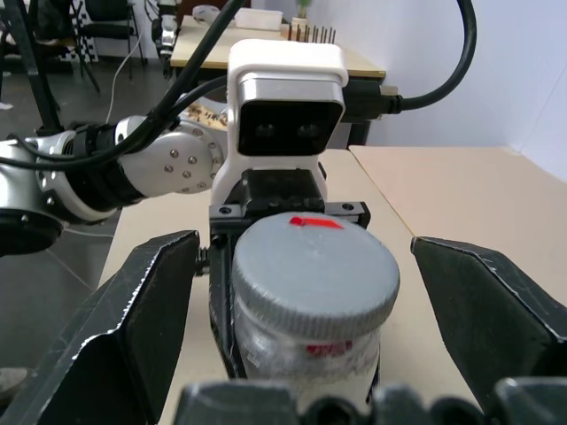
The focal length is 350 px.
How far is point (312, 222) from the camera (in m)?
0.11
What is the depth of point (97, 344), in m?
0.06
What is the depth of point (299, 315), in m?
0.08
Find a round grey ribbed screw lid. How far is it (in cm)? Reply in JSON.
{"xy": [317, 282], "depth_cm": 8.7}
